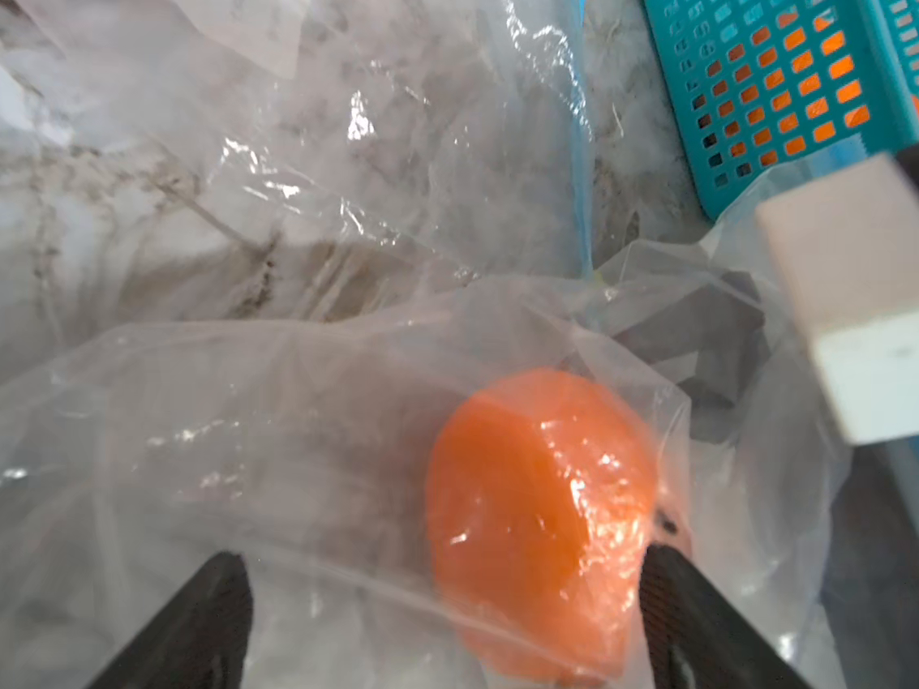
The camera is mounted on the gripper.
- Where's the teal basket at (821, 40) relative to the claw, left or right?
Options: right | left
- right
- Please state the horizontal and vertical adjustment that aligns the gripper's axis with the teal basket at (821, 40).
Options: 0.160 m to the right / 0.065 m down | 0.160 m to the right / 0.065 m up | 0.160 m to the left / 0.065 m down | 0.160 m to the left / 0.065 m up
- 0.160 m to the right / 0.065 m up
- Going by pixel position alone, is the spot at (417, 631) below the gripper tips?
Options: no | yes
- yes
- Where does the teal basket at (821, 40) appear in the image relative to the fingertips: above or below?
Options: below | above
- above
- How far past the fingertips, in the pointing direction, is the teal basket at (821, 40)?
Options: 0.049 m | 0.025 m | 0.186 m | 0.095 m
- 0.186 m
